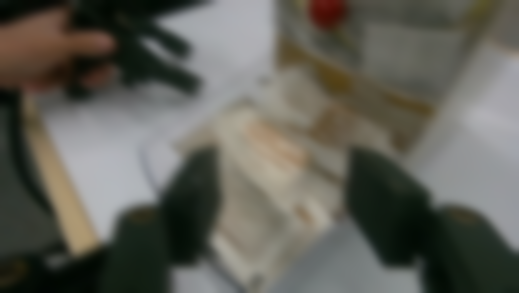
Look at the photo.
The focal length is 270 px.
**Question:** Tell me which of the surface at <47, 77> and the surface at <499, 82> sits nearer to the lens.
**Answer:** the surface at <47, 77>

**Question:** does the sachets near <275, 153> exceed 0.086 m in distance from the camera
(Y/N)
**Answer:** Y

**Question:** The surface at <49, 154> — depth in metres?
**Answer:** roughly 0.26 m

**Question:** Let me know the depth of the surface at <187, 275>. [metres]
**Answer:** roughly 0.18 m

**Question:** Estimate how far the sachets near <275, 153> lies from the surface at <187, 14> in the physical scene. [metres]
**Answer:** roughly 0.39 m

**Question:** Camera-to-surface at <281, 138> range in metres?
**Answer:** roughly 0.16 m

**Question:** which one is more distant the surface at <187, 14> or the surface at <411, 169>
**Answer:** the surface at <187, 14>

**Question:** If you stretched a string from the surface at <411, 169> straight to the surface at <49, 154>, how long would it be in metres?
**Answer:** roughly 0.34 m

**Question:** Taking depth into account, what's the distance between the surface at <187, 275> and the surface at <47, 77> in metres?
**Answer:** roughly 0.24 m

